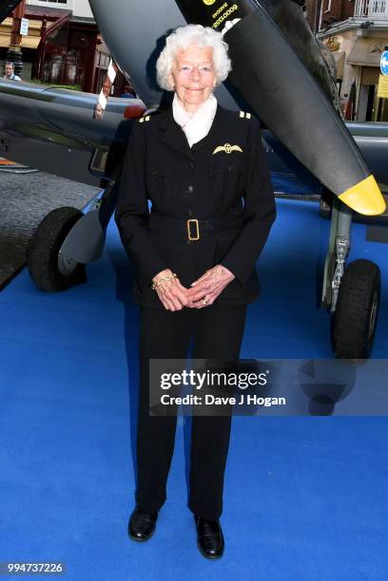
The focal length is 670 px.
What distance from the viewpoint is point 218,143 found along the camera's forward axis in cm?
192

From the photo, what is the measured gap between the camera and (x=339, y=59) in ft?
72.9

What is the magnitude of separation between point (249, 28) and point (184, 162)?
4.03ft

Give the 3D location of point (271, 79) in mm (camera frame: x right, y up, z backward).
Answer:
(331, 905, -2867)

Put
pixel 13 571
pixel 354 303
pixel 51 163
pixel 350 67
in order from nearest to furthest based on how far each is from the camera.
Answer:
pixel 13 571 → pixel 354 303 → pixel 51 163 → pixel 350 67

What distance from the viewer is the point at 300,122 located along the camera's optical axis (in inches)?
112

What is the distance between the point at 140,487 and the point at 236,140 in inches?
43.6

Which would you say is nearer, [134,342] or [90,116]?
[134,342]

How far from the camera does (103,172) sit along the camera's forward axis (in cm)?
505

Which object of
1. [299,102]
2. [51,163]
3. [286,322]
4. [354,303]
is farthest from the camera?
[51,163]

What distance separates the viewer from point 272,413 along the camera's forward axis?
10.1ft

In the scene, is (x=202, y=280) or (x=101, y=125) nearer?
(x=202, y=280)

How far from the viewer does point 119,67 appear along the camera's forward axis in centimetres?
345

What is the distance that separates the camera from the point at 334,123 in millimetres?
2832

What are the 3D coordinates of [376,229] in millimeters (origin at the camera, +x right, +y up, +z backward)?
(2302, 775, -8477)

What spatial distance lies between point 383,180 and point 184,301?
2651mm

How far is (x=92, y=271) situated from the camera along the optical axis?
5.36 m

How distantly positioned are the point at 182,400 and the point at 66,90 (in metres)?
3.26

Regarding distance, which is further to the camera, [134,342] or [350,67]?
[350,67]

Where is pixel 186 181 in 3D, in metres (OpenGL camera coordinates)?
(-0.02, 0.31, -1.93)

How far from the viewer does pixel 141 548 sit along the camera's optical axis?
2.04 meters

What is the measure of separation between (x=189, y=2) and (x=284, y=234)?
193 inches

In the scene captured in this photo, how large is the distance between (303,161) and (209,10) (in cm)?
77
